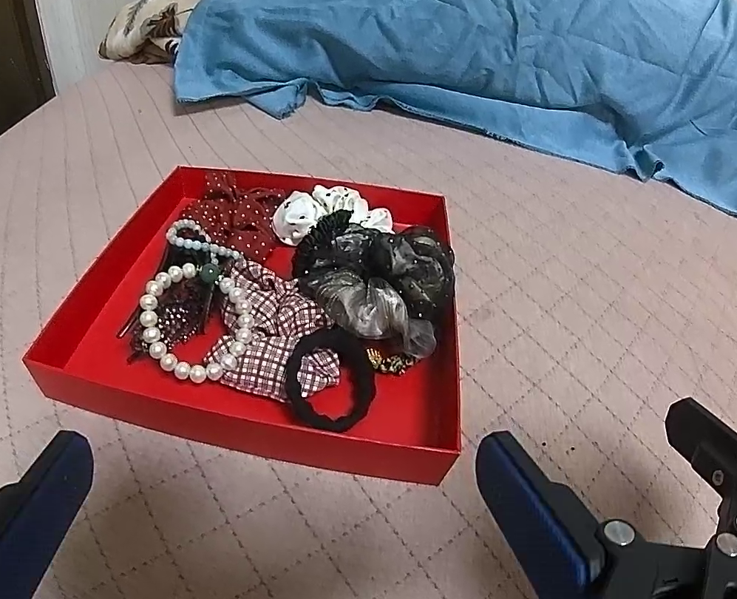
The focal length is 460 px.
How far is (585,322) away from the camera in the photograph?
0.330 m

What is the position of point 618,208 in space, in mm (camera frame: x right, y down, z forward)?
(298, -104, 470)

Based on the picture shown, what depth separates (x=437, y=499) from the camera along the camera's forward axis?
21.4cm

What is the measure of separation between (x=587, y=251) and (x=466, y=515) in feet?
0.964

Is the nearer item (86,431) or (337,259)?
(86,431)

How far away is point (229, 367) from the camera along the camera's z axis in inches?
9.24

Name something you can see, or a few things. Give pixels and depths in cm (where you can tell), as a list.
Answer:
- crumpled blue blanket (476, 30): 52.8 cm
- checked fabric scrunchie (265, 326): 25.0 cm
- white satin scrunchie (313, 211)
- sheer grey-black scrunchie (380, 274): 26.6 cm
- black elastic hair tie (332, 381)
- red dotted bow (239, 215): 32.2 cm

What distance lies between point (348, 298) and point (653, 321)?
279mm

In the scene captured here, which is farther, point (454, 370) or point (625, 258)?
point (625, 258)

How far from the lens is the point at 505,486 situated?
0.302 feet

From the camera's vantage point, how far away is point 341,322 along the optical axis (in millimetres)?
250

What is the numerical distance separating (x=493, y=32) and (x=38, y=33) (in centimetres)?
107.2

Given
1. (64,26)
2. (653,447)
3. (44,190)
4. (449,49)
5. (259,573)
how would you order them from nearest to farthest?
(259,573) → (653,447) → (44,190) → (449,49) → (64,26)

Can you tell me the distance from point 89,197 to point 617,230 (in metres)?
0.550

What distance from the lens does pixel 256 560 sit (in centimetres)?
18.0

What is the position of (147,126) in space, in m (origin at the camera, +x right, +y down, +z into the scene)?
(-0.280, -0.231, 0.512)

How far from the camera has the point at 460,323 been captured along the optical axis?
31.4 cm

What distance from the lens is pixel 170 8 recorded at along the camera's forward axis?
2.028 ft
